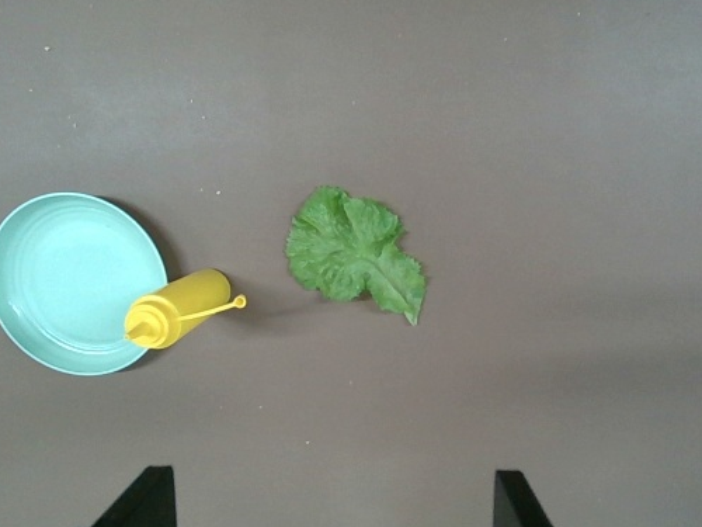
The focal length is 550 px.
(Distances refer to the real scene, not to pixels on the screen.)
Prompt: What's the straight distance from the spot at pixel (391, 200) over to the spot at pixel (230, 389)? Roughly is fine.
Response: 28 centimetres

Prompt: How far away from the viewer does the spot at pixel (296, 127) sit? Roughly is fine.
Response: 56 centimetres

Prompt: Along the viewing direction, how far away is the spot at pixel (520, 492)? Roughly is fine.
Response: 13 centimetres

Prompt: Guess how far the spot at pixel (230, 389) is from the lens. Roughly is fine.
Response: 61 centimetres

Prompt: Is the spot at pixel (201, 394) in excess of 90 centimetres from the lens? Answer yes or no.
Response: no

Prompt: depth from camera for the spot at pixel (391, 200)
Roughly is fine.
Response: 56 centimetres

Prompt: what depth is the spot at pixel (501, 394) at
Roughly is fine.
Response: 59 centimetres

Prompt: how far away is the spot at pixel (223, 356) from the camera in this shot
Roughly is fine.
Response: 61 centimetres

